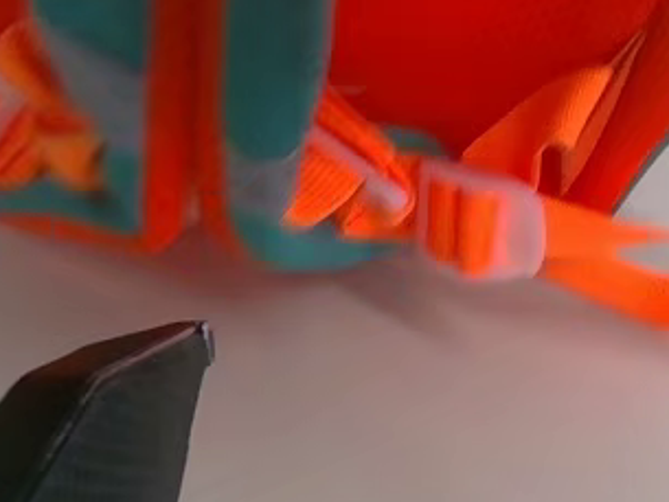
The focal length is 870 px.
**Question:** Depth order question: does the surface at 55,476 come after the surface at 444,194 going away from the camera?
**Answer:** no

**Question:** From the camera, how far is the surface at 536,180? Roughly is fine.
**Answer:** The surface at 536,180 sits about 8 inches away.

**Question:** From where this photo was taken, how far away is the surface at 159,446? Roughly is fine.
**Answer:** 4 inches, roughly.

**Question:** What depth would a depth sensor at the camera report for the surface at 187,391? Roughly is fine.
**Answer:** The camera is 4 inches from the surface at 187,391.

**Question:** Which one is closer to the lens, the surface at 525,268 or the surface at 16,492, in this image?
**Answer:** The surface at 16,492 is nearer.

